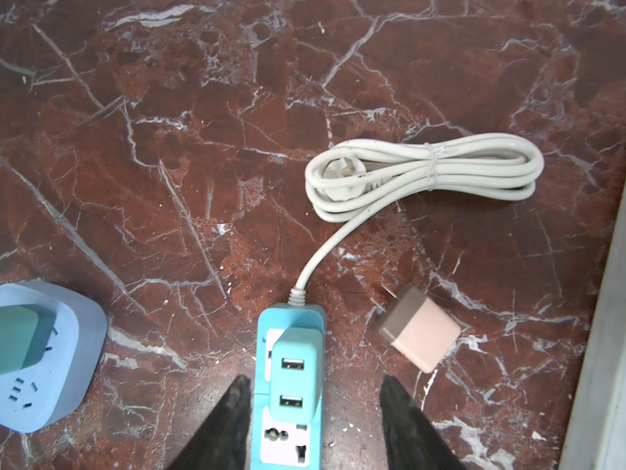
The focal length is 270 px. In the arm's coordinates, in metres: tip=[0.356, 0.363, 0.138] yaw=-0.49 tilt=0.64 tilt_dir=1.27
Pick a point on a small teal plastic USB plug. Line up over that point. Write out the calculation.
Small teal plastic USB plug: at (295, 374)
Where the gripper would land: (323, 347)
Error right in the picture ≈ -0.015 m
Error up in the picture ≈ -0.012 m
Picture right, in the arm's axes = (cos(yaw), sin(yaw)) = (cos(-0.49), sin(-0.49)) = (0.882, -0.471)
Picture up, in the arm's axes = (-sin(yaw), cos(yaw)) = (0.471, 0.882)
Move = error right × picture right + error up × picture up = -0.015 × (0.882, -0.471) + (-0.012) × (0.471, 0.882) = (-0.019, -0.004) m
Target = tip + move = (0.356, 0.363) + (-0.019, -0.004) = (0.337, 0.359) m
Length of the move = √((-0.019)² + (-0.004)²) = 0.019 m
Lined up before the move (within 0.02 m)? 0.019 < 0.02, so yes
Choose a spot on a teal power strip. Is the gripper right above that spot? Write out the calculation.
Teal power strip: at (286, 443)
Where the gripper would land: (323, 347)
Error right in the picture ≈ -0.030 m
Error up in the picture ≈ -0.069 m
Picture right, in the arm's axes = (cos(yaw), sin(yaw)) = (cos(-0.49), sin(-0.49)) = (0.882, -0.471)
Picture up, in the arm's axes = (-sin(yaw), cos(yaw)) = (0.471, 0.882)
Move = error right × picture right + error up × picture up = -0.030 × (0.882, -0.471) + (-0.069) × (0.471, 0.882) = (-0.059, -0.047) m
Target = tip + move = (0.356, 0.363) + (-0.059, -0.047) = (0.297, 0.316) m
Length of the move = √((-0.059)² + (-0.047)²) = 0.075 m
Lined up (within 0.02 m)? 0.075 ≥ 0.02, so no
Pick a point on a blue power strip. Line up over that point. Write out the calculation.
Blue power strip: at (292, 317)
Where the gripper would land: (323, 347)
Error right in the picture ≈ -0.026 m
Error up in the picture ≈ 0.011 m
Picture right, in the arm's axes = (cos(yaw), sin(yaw)) = (cos(-0.49), sin(-0.49)) = (0.882, -0.471)
Picture up, in the arm's axes = (-sin(yaw), cos(yaw)) = (0.471, 0.882)
Move = error right × picture right + error up × picture up = -0.026 × (0.882, -0.471) + 0.011 × (0.471, 0.882) = (-0.018, 0.022) m
Target = tip + move = (0.356, 0.363) + (-0.018, 0.022) = (0.338, 0.385) m
Length of the move = √((-0.018)² + 0.022²) = 0.028 m
Lined up before the move (within 0.02 m)? 0.028 ≥ 0.02, so no
